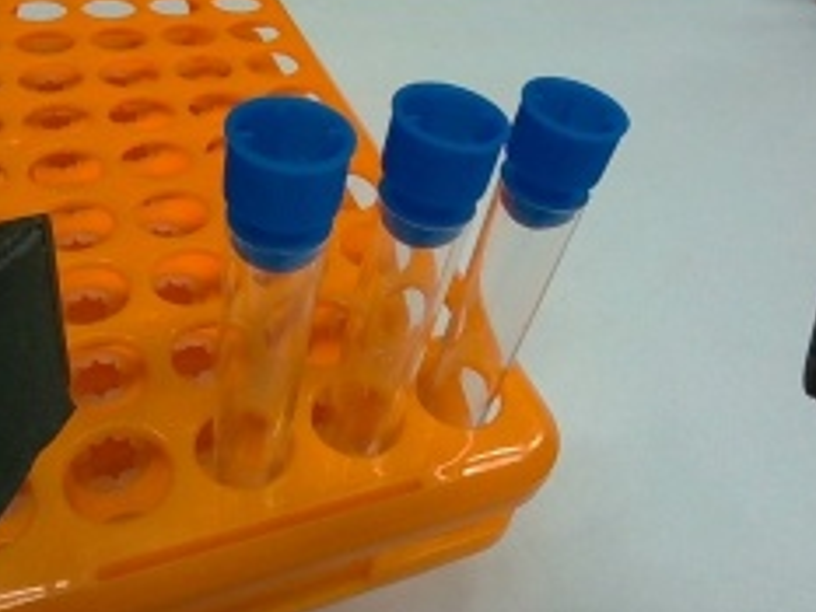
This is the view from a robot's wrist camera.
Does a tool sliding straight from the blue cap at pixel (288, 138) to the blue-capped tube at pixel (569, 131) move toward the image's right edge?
yes
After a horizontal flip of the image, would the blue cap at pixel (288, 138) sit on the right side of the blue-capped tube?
yes
